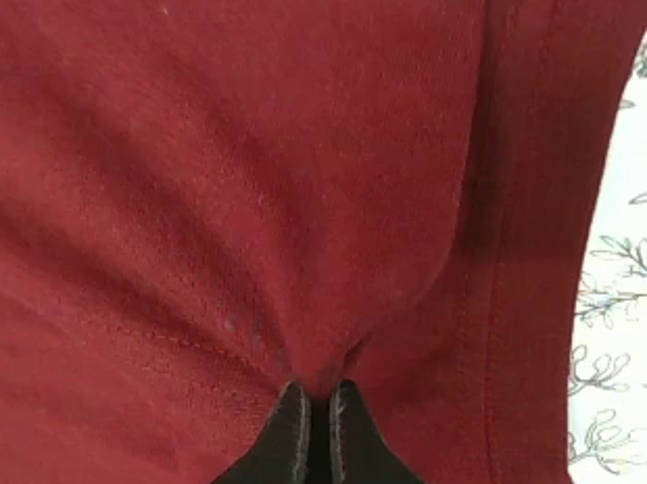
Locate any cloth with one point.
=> <122, 117>
